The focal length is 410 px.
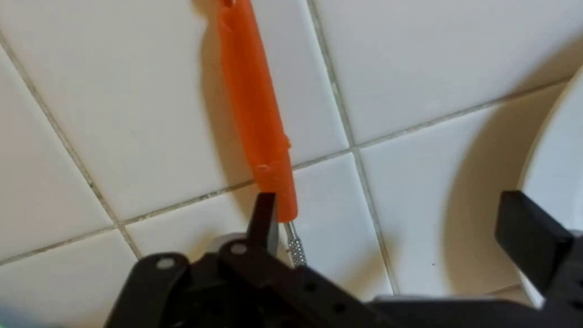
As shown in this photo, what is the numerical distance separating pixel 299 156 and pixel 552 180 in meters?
0.11

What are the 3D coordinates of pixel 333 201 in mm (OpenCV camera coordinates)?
(19, 17, 189)

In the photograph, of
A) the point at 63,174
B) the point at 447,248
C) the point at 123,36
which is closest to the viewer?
the point at 123,36

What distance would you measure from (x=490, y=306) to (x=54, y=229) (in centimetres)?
18.0

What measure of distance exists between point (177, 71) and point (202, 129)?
0.082ft

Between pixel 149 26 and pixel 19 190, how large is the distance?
3.64 inches

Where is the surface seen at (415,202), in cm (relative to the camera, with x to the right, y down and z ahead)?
(5.9, 1.8, 19.1)

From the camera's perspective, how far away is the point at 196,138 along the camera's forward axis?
17.3cm

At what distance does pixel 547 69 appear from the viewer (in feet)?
0.54

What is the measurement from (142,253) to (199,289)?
9.7 centimetres

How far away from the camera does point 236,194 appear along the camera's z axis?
185 mm

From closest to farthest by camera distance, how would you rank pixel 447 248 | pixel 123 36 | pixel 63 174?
pixel 123 36
pixel 63 174
pixel 447 248

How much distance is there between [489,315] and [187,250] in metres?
0.14

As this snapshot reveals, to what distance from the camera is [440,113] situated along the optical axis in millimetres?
173

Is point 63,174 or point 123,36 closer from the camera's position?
point 123,36

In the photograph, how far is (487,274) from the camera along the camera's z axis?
0.696 ft

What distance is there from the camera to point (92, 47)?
156 millimetres

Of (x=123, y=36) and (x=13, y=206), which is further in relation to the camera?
(x=13, y=206)

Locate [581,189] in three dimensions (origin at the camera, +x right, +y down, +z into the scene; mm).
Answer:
(127, 11, 174)

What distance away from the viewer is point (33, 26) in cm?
15.3

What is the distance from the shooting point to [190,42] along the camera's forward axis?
157 mm

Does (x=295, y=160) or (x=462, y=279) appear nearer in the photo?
(x=295, y=160)

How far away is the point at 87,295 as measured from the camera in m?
0.21
